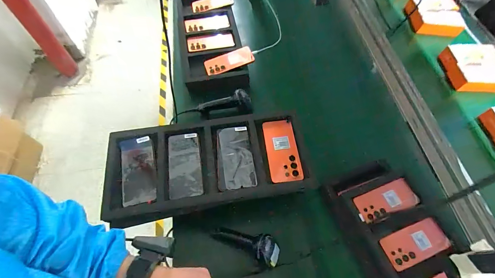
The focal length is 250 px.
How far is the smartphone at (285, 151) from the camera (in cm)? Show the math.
Edge pixels: (277, 120), (288, 182)
Actual size parallel to the image plane ~ 15.8 cm
Size in the image = sqrt((288 - 277)**2 + (182 - 120)**2) = 63 px
Distance = focal length * actual size / size in the image = 250 * 15.8 / 63 = 62.7 cm
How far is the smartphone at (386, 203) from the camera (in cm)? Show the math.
Edge pixels: (358, 215), (413, 192)
Actual size parallel to the image plane ~ 16.2 cm
Size in the image = sqrt((413 - 358)**2 + (215 - 192)**2) = 60 px
Distance = focal length * actual size / size in the image = 250 * 16.2 / 60 = 67.5 cm
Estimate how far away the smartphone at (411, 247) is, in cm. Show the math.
Edge pixels: (387, 257), (442, 230)
Actual size parallel to the image plane ~ 15.3 cm
Size in the image = sqrt((442 - 387)**2 + (257 - 230)**2) = 61 px
Distance = focal length * actual size / size in the image = 250 * 15.3 / 61 = 62.7 cm
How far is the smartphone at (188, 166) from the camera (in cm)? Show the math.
Edge pixels: (181, 134), (186, 197)
Actual size parallel to the image plane ~ 15.5 cm
Size in the image = sqrt((186 - 181)**2 + (197 - 134)**2) = 63 px
Distance = focal length * actual size / size in the image = 250 * 15.5 / 63 = 61.5 cm
